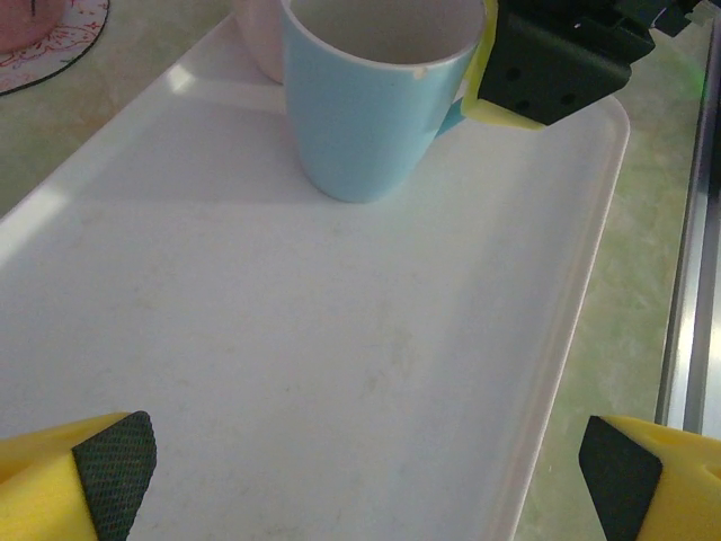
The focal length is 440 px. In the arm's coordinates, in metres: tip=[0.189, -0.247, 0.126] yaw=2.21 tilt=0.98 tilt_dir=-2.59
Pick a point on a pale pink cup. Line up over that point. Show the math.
Pale pink cup: pixel (257, 40)
Spot straight below the gripper: (334, 450)
Error right in the image ≈ -0.057 m
Error up in the image ≈ 0.217 m
Image right, in the arm's axes = (cos(yaw), sin(yaw)) = (cos(2.21), sin(2.21)) = (-0.597, 0.803)
Image up, in the arm's axes = (-sin(yaw), cos(yaw)) = (-0.803, -0.597)
Move = error right × image right + error up × image up = -0.057 × (-0.597, 0.803) + 0.217 × (-0.803, -0.597) = (-0.140, -0.175) m
Target = tip + move = (0.189, -0.247) + (-0.140, -0.175) = (0.049, -0.422) m
Length of the move = √((-0.140)² + (-0.175)²) = 0.224 m
Lined up before the move (within 0.02 m)? 0.224 ≥ 0.02, so no
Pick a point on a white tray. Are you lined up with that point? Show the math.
White tray: pixel (338, 338)
Spot straight below the gripper: (334, 450)
Error right in the image ≈ 0.000 m
Error up in the image ≈ 0.051 m
Image right, in the arm's axes = (cos(yaw), sin(yaw)) = (cos(2.21), sin(2.21)) = (-0.597, 0.803)
Image up, in the arm's axes = (-sin(yaw), cos(yaw)) = (-0.803, -0.597)
Move = error right × image right + error up × image up = 0.000 × (-0.597, 0.803) + 0.051 × (-0.803, -0.597) = (-0.041, -0.030) m
Target = tip + move = (0.189, -0.247) + (-0.041, -0.030) = (0.148, -0.277) m
Length of the move = √((-0.041)² + (-0.030)²) = 0.051 m
Lined up (within 0.02 m)? 0.051 ≥ 0.02, so no
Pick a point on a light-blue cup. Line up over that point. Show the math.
Light-blue cup: pixel (366, 96)
Spot straight below the gripper: (334, 450)
Error right in the image ≈ 0.002 m
Error up in the image ≈ 0.120 m
Image right, in the arm's axes = (cos(yaw), sin(yaw)) = (cos(2.21), sin(2.21)) = (-0.597, 0.803)
Image up, in the arm's axes = (-sin(yaw), cos(yaw)) = (-0.803, -0.597)
Move = error right × image right + error up × image up = 0.002 × (-0.597, 0.803) + 0.120 × (-0.803, -0.597) = (-0.098, -0.070) m
Target = tip + move = (0.189, -0.247) + (-0.098, -0.070) = (0.091, -0.317) m
Length of the move = √((-0.098)² + (-0.070)²) = 0.120 m
Lined up before the move (within 0.02 m)? 0.120 ≥ 0.02, so no
